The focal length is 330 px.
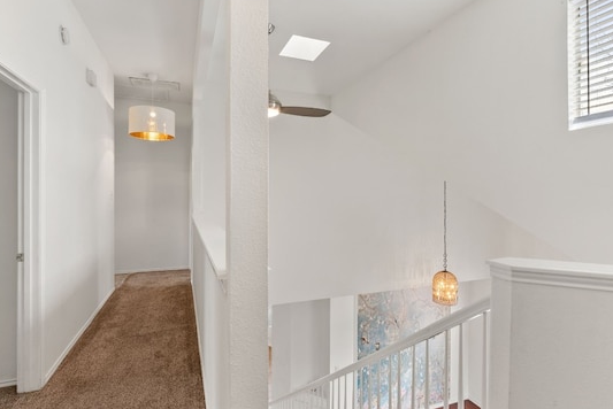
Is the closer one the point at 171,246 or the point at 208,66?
the point at 208,66

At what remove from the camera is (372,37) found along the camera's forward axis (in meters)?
3.20

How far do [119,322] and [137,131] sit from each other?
1.99 m

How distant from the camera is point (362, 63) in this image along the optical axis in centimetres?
376

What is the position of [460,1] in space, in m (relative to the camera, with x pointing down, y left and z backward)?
(-1.58, -1.20, -2.68)

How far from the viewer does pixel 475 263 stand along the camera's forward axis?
6.07 meters

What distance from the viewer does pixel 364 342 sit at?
591 cm

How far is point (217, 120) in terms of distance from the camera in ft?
13.6

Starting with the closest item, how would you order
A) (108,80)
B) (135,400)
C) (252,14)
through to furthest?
1. (252,14)
2. (135,400)
3. (108,80)

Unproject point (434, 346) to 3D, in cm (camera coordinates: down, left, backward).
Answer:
(262, -234, -610)

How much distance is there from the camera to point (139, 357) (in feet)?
8.19

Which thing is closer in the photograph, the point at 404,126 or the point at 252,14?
the point at 252,14

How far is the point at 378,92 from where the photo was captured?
3.86 m

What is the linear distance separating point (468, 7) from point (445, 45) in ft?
1.01

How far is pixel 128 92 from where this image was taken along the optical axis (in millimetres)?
5110

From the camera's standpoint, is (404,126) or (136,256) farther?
(136,256)

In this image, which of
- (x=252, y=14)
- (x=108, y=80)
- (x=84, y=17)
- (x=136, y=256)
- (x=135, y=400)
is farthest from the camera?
(x=136, y=256)

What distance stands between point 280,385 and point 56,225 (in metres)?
4.76

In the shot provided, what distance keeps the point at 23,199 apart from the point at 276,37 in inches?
97.0

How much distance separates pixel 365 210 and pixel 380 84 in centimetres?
212

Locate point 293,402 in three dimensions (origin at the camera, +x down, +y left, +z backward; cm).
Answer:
(242, 16, -396)

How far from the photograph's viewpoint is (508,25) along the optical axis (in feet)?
8.13

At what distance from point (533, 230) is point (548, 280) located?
1713 millimetres
